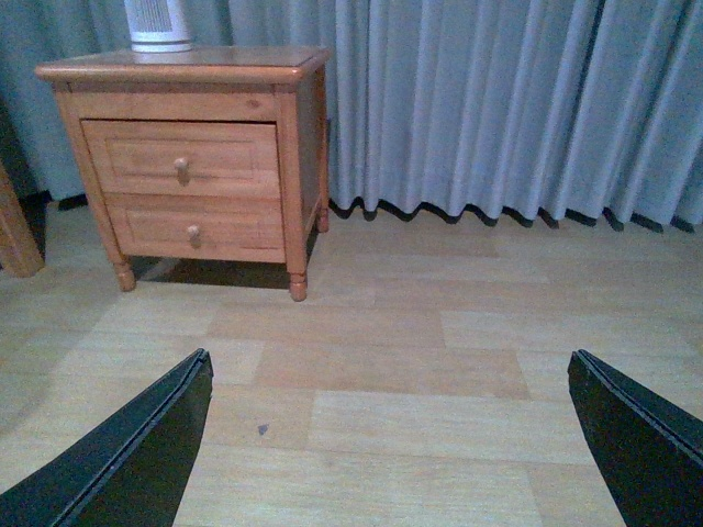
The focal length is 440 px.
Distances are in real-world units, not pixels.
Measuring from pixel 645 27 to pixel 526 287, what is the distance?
617mm

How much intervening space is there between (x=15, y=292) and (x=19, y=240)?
0.12 m

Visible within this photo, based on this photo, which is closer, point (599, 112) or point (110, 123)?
point (110, 123)

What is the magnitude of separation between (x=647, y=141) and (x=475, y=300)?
1.874 feet

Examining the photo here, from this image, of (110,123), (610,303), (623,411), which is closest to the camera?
(623,411)

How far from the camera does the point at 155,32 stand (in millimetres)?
867

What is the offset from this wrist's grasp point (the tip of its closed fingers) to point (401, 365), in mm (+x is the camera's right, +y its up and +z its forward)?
(88, -165, 749)

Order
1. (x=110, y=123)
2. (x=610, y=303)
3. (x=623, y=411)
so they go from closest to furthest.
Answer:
1. (x=623, y=411)
2. (x=110, y=123)
3. (x=610, y=303)

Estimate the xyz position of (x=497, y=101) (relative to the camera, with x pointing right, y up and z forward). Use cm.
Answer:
(34.0, 39.2, 101.8)

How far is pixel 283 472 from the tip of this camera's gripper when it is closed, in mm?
626

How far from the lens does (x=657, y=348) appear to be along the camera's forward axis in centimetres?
88.3

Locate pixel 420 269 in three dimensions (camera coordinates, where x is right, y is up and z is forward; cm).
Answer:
(17.8, -0.2, 114.3)

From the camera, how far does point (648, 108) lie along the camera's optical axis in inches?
40.29

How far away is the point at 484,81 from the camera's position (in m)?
1.00

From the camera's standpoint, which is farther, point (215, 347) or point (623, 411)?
point (215, 347)

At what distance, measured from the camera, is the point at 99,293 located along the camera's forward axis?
1028 millimetres

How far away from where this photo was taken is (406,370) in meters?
0.84

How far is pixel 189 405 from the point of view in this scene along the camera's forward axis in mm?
88

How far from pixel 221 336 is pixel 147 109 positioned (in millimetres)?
458

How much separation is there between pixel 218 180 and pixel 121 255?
285mm

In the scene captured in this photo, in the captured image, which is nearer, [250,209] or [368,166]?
[250,209]

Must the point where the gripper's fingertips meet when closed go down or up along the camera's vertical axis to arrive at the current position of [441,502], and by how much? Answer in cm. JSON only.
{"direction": "down", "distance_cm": 30.6}

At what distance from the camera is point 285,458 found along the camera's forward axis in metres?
0.67

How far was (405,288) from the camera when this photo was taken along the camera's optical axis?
107.5cm

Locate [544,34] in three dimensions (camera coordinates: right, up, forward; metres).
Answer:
(0.423, 0.515, 0.952)

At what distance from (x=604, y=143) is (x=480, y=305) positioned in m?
0.51

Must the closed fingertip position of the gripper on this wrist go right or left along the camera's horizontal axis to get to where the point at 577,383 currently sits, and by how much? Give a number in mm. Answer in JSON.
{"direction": "right", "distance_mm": 43}
